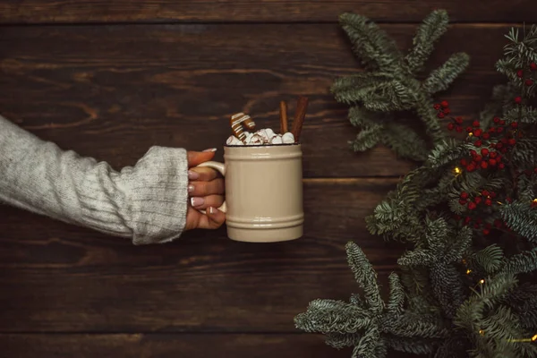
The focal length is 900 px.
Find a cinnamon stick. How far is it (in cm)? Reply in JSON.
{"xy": [299, 117], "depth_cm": 107.8}
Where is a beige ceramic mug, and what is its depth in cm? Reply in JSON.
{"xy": [262, 191], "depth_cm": 103.0}
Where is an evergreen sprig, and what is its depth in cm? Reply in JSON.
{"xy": [396, 85], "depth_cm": 110.9}
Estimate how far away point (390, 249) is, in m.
1.175
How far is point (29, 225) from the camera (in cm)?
117.9
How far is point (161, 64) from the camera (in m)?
1.163
